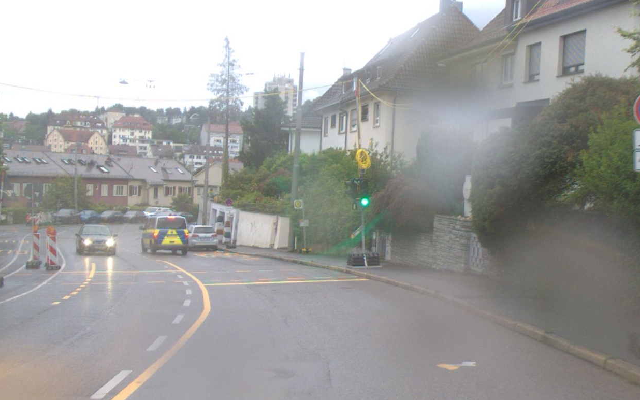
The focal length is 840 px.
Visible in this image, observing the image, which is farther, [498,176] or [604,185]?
[498,176]

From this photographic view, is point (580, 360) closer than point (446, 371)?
No

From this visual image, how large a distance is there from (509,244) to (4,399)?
1544cm

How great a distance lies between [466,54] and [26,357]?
29.0 metres

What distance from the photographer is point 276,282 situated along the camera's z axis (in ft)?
77.7

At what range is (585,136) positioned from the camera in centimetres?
1799

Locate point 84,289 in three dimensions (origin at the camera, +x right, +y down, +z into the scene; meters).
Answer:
(-6.06, 2.22, 21.96)

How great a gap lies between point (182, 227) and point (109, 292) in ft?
73.3

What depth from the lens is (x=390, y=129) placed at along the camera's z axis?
48.4 m

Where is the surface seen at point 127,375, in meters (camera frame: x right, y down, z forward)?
(-2.02, 1.76, 8.92)

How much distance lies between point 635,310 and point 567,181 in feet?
15.1

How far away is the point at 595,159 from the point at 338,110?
45.6 meters

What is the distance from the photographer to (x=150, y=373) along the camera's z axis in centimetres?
911

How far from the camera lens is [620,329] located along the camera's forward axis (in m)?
11.3

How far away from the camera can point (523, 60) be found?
1253 inches

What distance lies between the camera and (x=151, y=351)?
1072 cm

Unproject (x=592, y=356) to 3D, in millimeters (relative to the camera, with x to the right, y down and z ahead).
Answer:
(3206, 1752, 9587)

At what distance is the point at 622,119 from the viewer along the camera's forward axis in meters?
16.5

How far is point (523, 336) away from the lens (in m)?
11.9

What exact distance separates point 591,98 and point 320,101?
5836 cm

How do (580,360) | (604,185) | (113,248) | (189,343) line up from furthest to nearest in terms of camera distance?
(113,248) > (604,185) > (189,343) > (580,360)

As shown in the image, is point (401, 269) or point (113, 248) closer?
point (401, 269)

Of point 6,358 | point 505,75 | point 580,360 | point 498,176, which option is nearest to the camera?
point 580,360
